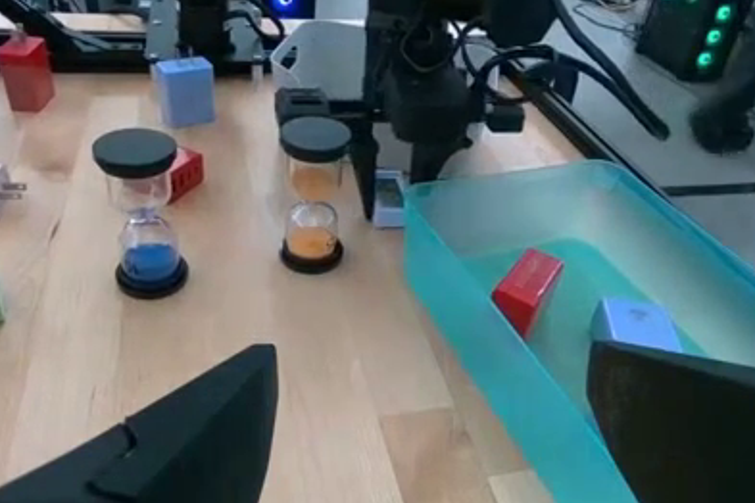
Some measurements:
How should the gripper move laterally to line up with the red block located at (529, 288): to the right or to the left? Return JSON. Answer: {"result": "right"}
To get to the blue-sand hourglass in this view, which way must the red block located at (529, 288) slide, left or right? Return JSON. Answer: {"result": "left"}
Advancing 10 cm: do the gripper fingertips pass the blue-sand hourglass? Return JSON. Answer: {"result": false}
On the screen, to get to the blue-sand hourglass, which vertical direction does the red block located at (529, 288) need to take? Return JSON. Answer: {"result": "up"}
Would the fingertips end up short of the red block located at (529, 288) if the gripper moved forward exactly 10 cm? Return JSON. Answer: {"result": true}
